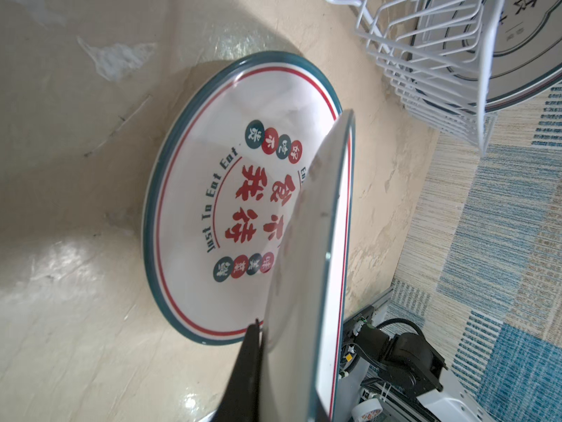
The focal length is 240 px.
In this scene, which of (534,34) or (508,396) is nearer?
(534,34)

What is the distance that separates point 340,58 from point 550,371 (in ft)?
2.590

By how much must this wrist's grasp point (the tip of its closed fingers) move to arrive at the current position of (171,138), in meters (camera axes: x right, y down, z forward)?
(-0.044, -0.078, 0.006)

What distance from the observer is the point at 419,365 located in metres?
0.406

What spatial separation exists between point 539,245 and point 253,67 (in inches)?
30.65

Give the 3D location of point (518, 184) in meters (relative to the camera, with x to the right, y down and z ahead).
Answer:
(0.586, -0.062, 0.602)

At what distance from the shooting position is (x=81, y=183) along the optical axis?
0.103 m

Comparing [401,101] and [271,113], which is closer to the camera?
[271,113]

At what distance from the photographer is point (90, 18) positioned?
90mm

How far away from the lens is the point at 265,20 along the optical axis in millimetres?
149

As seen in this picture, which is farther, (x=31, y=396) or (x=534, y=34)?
(x=534, y=34)

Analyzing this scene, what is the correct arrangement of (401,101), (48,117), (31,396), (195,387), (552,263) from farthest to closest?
(552,263), (401,101), (195,387), (31,396), (48,117)

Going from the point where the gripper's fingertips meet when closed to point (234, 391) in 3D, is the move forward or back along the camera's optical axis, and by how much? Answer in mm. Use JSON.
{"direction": "back", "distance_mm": 35}

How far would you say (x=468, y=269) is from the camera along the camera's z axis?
2.139 ft

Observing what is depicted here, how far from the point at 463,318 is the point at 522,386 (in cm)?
15.5

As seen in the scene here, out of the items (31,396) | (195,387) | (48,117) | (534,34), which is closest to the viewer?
(48,117)

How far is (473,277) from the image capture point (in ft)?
2.115

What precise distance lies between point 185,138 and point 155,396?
17.3 cm

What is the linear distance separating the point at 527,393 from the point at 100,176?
90.2 centimetres

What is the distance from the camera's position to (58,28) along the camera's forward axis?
0.084 meters

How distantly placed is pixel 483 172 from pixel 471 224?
13.1 centimetres

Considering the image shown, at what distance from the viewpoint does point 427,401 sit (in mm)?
410

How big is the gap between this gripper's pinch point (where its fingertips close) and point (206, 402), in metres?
0.175

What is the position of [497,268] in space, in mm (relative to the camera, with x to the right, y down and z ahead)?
(544, 134, 618)

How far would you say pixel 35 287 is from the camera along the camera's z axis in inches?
3.99

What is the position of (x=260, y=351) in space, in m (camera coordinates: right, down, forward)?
(-0.006, 0.037, 0.068)

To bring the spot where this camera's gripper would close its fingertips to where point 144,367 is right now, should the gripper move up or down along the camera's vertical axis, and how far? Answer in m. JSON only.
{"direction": "down", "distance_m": 0.049}
